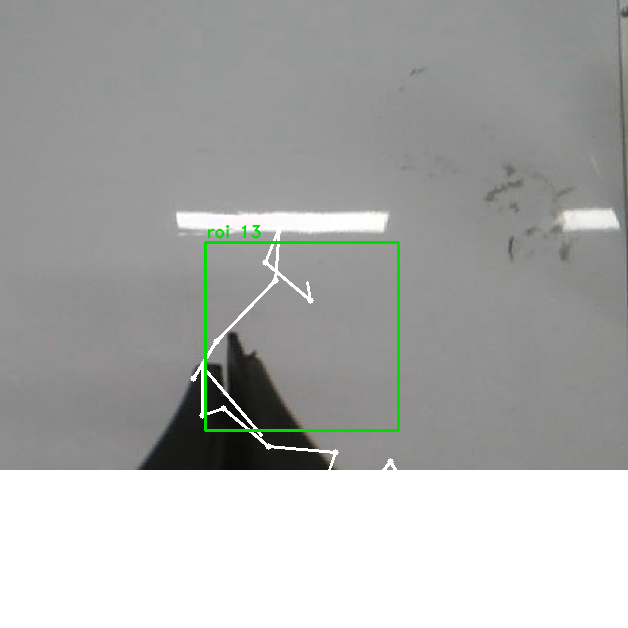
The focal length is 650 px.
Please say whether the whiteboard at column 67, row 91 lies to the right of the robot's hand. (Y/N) N.
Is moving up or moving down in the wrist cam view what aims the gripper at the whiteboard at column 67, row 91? up
